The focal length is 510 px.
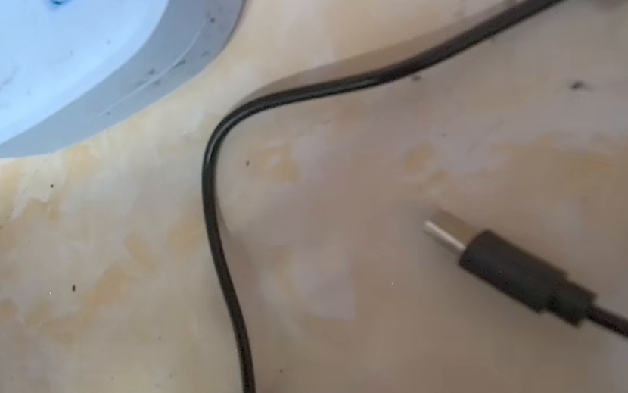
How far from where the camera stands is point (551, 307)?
0.317 feet

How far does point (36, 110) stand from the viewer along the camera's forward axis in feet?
0.337

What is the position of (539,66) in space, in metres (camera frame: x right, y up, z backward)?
(0.037, 0.021, -0.099)

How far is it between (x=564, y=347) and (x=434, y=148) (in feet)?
0.125

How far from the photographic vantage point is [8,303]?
153 millimetres

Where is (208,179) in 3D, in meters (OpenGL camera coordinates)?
(-0.026, 0.004, -0.121)

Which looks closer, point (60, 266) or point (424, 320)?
point (424, 320)

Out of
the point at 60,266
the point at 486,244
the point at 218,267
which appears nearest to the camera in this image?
the point at 486,244

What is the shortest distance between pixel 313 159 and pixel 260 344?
4.3cm

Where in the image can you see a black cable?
(222, 238)

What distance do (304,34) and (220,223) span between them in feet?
0.149

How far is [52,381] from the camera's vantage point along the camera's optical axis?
0.149 meters

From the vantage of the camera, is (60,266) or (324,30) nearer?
(324,30)

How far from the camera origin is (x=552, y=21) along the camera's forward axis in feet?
0.321

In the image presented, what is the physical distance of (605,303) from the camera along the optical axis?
100 millimetres

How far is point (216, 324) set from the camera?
0.414 feet

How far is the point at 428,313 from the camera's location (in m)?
0.109

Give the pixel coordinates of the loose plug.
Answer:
(503, 276)
